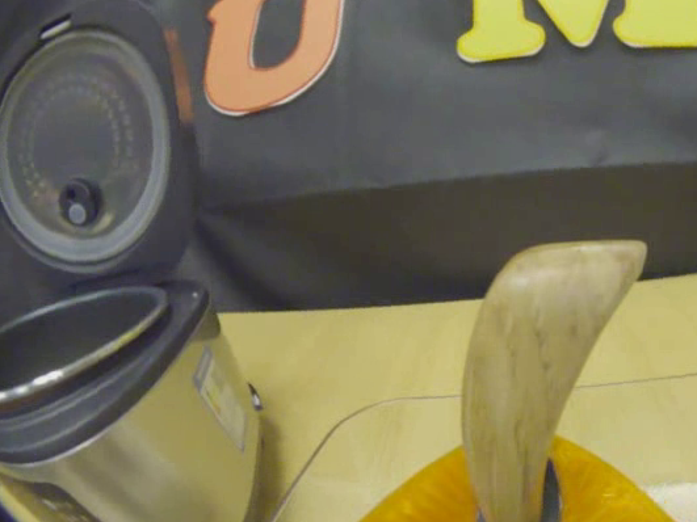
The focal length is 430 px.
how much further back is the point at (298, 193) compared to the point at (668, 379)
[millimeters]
Around 417 mm.

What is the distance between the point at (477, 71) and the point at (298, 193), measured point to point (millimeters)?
Around 336 mm.

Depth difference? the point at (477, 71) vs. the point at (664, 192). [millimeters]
Around 77 mm.

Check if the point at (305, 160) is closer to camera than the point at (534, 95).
Nope.

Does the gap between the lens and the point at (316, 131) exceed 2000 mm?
Nope.

